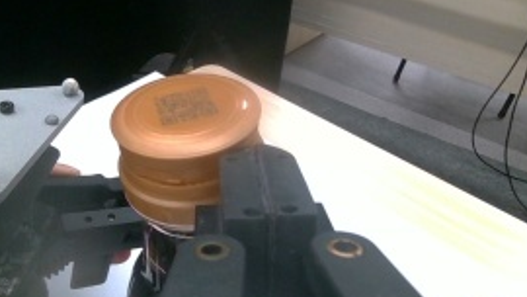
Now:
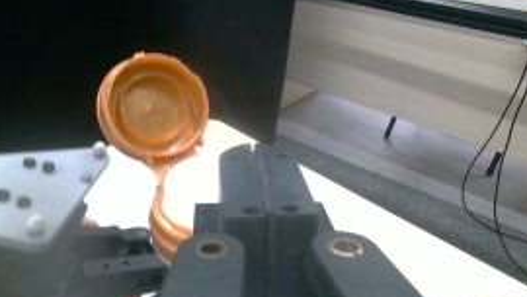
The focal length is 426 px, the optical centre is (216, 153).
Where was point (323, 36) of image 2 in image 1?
out of view
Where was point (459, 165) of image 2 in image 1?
[470, 108]
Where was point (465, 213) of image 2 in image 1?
[474, 157]
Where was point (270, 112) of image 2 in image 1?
[274, 58]
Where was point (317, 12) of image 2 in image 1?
out of view
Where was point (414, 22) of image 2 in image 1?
out of view
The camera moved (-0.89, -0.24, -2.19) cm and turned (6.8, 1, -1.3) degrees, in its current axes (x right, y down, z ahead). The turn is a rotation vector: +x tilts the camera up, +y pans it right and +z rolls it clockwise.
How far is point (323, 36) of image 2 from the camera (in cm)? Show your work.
Same point in image 1: out of view, so can't triangulate
Depth ≈ 156.9 cm
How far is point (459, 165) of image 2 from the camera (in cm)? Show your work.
Same point in image 1: (470, 108)
Lens distortion: small
Corrected for the turn = (470, 108) rotated by (-6.8, -1, 1.3) degrees = (459, 165)
Parallax in x = 459 − 459 = 0 px, too small to triangulate
Depth ≈ 167.5 cm
